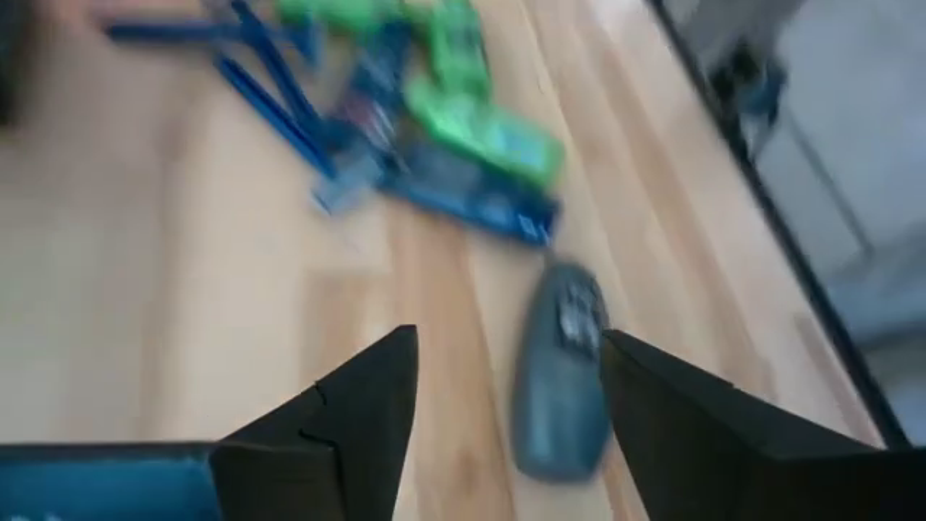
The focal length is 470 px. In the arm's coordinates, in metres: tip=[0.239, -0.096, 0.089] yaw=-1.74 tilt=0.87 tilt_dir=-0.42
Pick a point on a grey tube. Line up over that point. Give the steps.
Grey tube: at (563, 368)
Where the gripper would land: (426, 417)
Offset right in the picture: about 0.057 m
Offset up in the picture: about 0.021 m
Picture right, in the arm's axes = (cos(yaw), sin(yaw)) = (cos(-1.74), sin(-1.74)) = (-0.168, -0.986)
Picture up, in the arm's axes = (-sin(yaw), cos(yaw)) = (0.986, -0.168)
Move = offset right * picture right + offset up * picture up = 0.057 * (-0.168, -0.986) + 0.021 * (0.986, -0.168) = (0.011, -0.060) m
New position = tip + move = (0.239, -0.096) + (0.011, -0.060) = (0.250, -0.156) m
Distance to move = sqrt(0.011^2 + (-0.060)^2) = 0.061 m
Lined up to begin with (within 0.02 m)? 0.061 >= 0.02, so no
